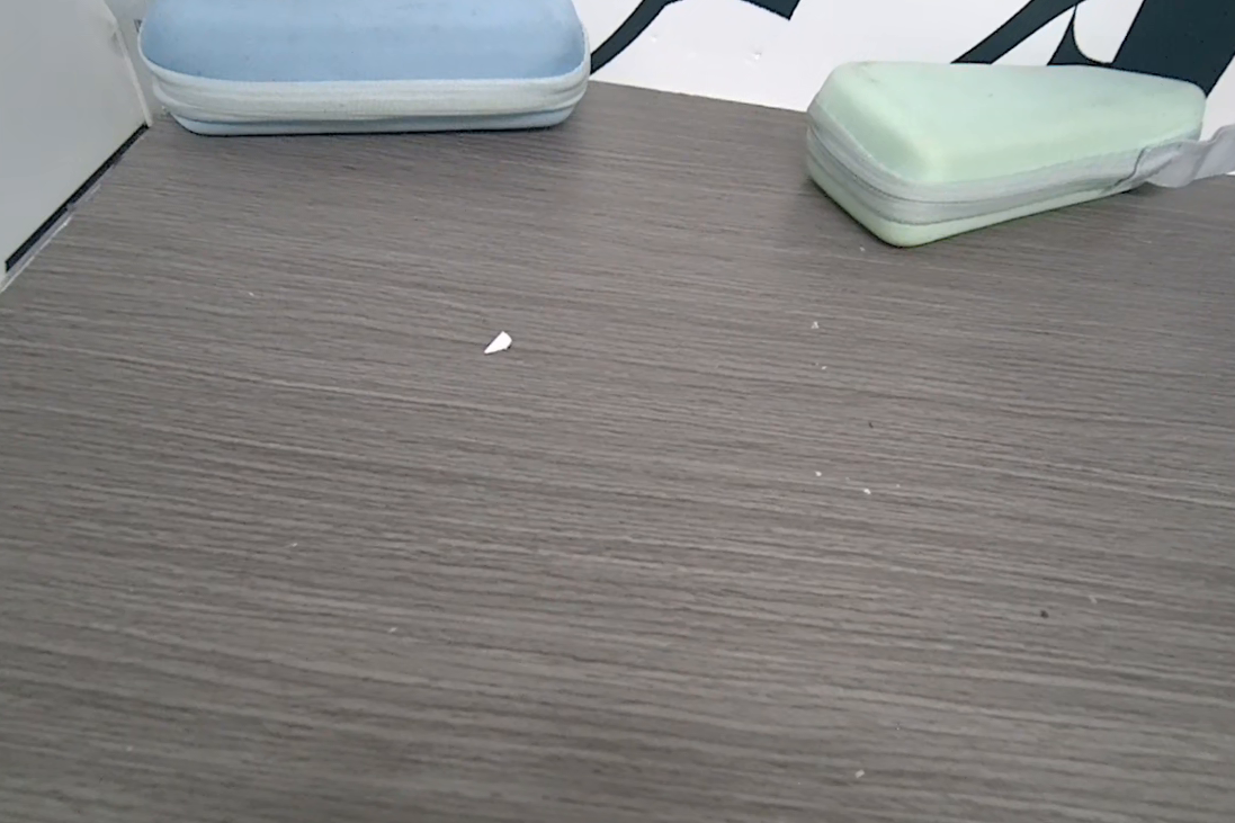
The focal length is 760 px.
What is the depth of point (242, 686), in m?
0.18
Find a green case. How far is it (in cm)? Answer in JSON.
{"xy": [945, 149], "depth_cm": 29.2}
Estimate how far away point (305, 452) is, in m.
0.22
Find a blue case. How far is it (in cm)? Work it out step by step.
Position in the image: (277, 45)
Edges: (140, 46), (585, 46)
Apparent size = 585 - 140 = 445 px
True size ≈ 19.0 cm
Depth = focal length × true size / apparent size = 760 × 19.0 / 445 = 32.4 cm
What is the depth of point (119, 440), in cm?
22.2
